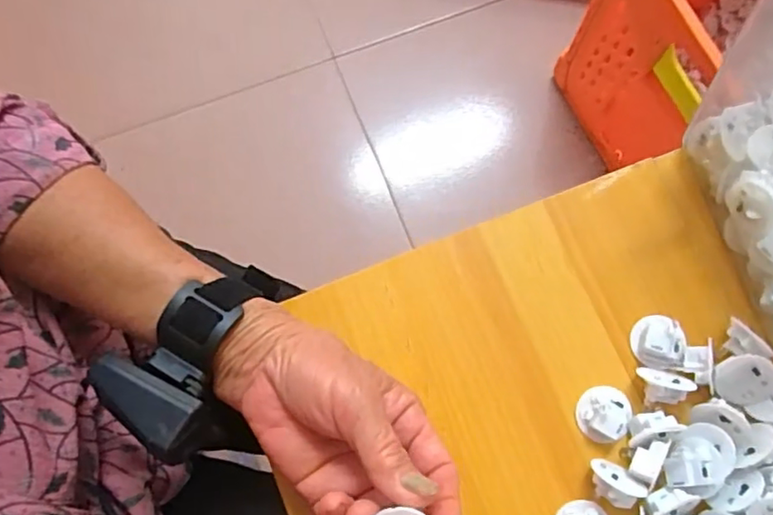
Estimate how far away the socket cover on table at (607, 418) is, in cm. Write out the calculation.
Edges: (604, 385), (604, 445)
Physical size ≈ 3.5 cm
Apparent size = 445 - 385 = 60 px
Focal length ≈ 590 px
Distance from the camera = focal length * physical size / apparent size = 590 * 3.5 / 60 = 34.4 cm
